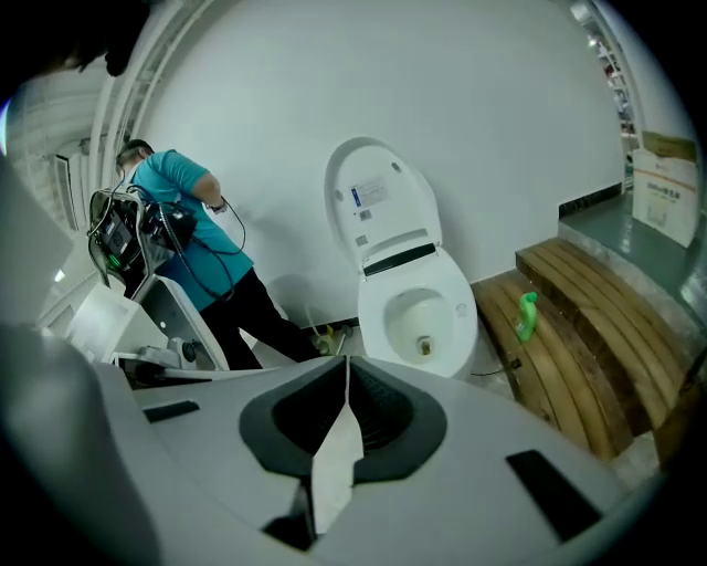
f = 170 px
The spot at pixel 453,368 — depth? Report lengths in inches.
Answer: Roughly 11.4 inches from the viewpoint.
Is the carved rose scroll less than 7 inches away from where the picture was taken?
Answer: I can't answer that: there isn't a carved rose scroll in the photo.
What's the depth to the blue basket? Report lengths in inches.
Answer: I don't see a blue basket.
